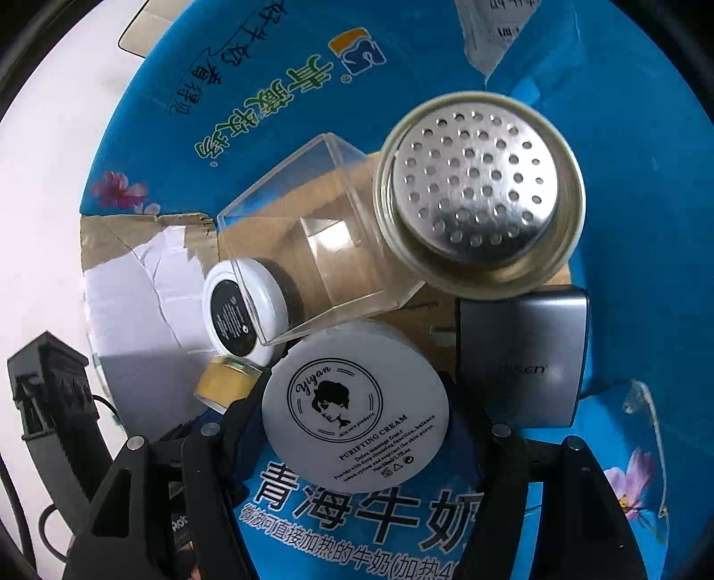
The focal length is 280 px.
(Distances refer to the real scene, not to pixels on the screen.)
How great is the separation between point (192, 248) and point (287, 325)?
0.106 metres

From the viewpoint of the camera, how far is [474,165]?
0.056 m

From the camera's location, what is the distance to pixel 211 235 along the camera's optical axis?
0.182 m

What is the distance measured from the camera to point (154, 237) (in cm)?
16.3

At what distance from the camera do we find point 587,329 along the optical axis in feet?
0.229

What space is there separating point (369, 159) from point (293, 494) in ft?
0.644

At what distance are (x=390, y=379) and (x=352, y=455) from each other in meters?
0.034

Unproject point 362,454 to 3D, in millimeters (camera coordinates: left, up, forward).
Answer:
(-3, -56, 91)

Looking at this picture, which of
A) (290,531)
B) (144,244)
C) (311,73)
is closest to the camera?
(311,73)

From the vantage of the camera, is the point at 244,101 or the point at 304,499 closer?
the point at 244,101

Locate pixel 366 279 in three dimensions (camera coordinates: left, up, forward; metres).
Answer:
(-0.006, 0.012, 0.139)

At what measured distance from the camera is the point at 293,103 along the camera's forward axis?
8.9 centimetres

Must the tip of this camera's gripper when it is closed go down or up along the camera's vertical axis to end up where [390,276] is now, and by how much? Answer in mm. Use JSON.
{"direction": "up", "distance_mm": 49}

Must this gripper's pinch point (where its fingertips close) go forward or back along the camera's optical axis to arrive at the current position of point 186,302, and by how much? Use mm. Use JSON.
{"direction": "forward", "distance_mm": 54}

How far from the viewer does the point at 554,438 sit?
9.6cm

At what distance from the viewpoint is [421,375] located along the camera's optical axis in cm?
8.8

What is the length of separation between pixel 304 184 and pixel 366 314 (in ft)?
0.263

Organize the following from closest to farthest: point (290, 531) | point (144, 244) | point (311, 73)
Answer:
1. point (311, 73)
2. point (290, 531)
3. point (144, 244)

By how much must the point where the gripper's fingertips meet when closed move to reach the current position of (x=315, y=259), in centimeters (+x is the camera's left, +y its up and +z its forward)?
(2.3, 6.0, 2.1)

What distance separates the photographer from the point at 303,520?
12.0cm

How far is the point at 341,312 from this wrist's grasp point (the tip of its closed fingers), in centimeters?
3.7

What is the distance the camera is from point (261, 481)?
0.152 m

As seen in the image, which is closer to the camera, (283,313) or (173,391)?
(283,313)

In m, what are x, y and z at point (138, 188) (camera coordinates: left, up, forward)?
(0.133, 0.070, 0.118)

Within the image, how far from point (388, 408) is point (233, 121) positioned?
134 mm

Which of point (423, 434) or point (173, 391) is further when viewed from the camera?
point (173, 391)
